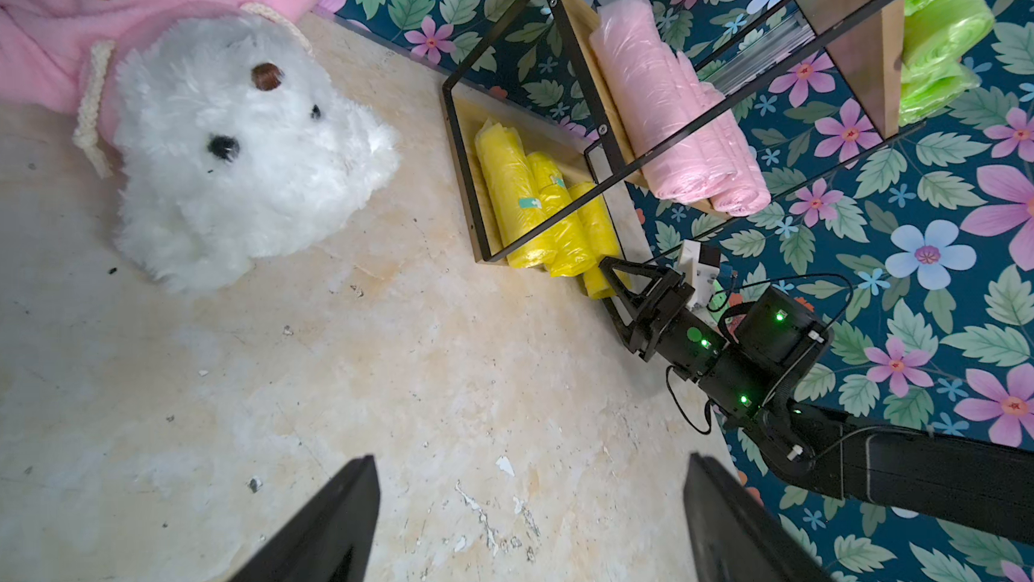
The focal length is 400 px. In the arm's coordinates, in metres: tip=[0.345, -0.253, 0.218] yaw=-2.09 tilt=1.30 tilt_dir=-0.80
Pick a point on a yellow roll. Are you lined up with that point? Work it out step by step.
Yellow roll: at (513, 191)
Going straight down, the gripper lands at: (258, 555)
Error right in the picture ≈ 0.099 m
Error up in the picture ≈ 0.286 m
Picture right, in the arm's axes = (cos(yaw), sin(yaw)) = (cos(-2.09), sin(-2.09)) = (-0.496, -0.868)
Picture up, in the arm's axes = (-sin(yaw), cos(yaw)) = (0.868, -0.496)
Move = error right × picture right + error up × picture up = 0.099 × (-0.496, -0.868) + 0.286 × (0.868, -0.496) = (0.199, -0.228) m
Target = tip + move = (0.345, -0.253) + (0.199, -0.228) = (0.544, -0.481) m
Distance to move = √(0.199² + (-0.228)²) = 0.303 m
Lined up (within 0.02 m)? 0.303 ≥ 0.02, so no
